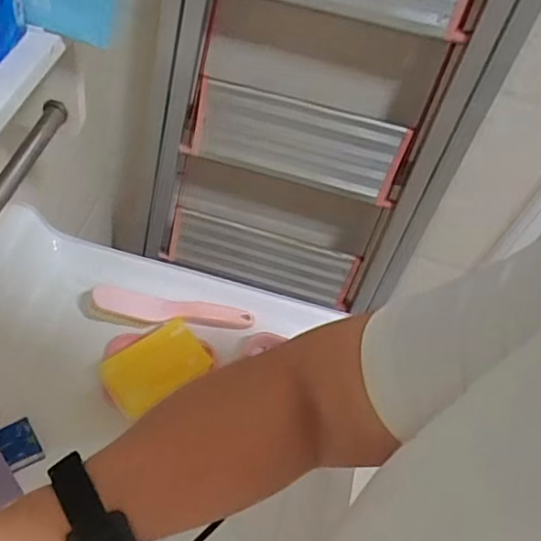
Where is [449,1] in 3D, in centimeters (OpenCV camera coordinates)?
(18.4, -28.6, 72.7)

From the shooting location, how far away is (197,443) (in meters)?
0.300

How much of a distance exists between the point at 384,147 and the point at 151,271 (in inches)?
15.19

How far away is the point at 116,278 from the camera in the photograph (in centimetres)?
70.1

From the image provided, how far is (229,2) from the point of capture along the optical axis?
2.547 feet

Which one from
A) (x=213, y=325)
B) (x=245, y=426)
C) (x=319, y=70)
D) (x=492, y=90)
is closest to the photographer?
(x=245, y=426)

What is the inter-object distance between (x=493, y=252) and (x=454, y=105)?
28.8 cm

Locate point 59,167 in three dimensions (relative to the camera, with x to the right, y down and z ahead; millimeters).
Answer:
(-382, -178, 986)

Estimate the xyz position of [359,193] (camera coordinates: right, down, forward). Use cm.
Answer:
(12.2, -10.6, 92.1)

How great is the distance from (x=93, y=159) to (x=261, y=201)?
12.37 inches

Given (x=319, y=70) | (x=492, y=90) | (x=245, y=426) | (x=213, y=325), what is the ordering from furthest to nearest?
1. (x=319, y=70)
2. (x=492, y=90)
3. (x=213, y=325)
4. (x=245, y=426)

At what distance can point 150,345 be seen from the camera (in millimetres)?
591

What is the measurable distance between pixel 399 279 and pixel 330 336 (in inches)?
28.53

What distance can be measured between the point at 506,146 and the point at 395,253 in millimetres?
214

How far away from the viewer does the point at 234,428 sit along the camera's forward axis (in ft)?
1.001

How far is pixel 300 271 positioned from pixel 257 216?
0.132m

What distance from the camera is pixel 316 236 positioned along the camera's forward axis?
1.085 m

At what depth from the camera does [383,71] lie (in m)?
0.856

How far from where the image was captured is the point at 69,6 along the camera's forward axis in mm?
445

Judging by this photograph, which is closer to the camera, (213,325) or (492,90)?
(213,325)

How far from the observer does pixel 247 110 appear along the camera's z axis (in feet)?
2.851

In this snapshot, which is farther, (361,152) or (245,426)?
(361,152)
